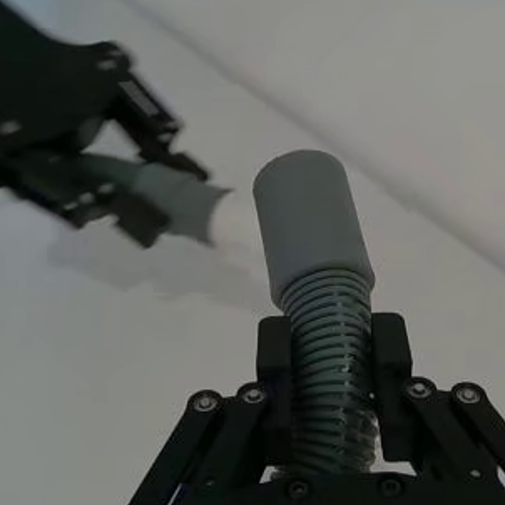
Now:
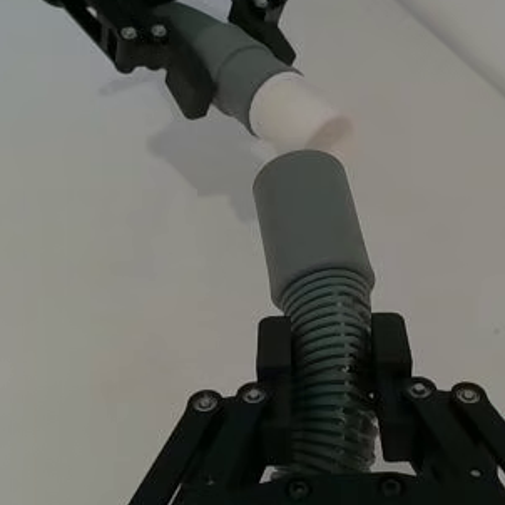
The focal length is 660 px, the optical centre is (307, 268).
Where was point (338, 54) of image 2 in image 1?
hidden
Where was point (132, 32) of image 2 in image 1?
moved
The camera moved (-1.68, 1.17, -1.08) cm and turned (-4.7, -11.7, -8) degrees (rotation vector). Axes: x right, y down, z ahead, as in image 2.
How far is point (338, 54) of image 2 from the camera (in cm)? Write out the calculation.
Same point in image 1: hidden, so can't triangulate
Depth: about 48.2 cm
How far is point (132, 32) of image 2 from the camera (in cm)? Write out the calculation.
Same point in image 1: it moved, so can't triangulate
Depth: about 22.0 cm
